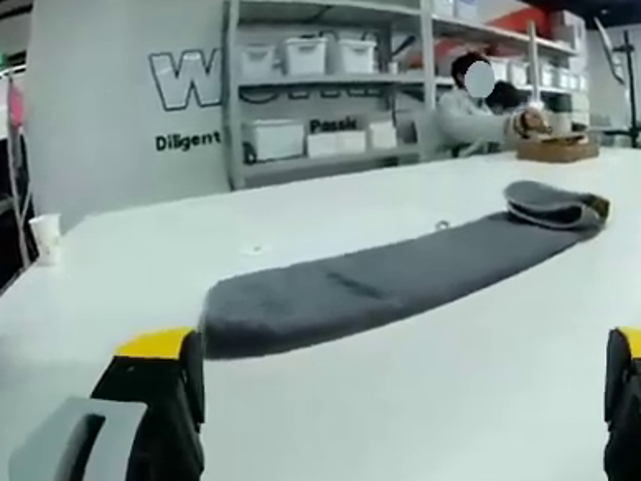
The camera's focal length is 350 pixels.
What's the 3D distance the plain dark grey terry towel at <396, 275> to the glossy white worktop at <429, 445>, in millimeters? 231 millimeters
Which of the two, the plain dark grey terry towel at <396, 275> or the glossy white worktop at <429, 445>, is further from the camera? the plain dark grey terry towel
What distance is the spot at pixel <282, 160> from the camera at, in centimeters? 232.3 centimeters
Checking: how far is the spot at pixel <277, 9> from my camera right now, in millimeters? 2070 millimeters
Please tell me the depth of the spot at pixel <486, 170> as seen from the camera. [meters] 1.042 meters
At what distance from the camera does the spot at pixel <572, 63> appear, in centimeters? 352.7 centimeters
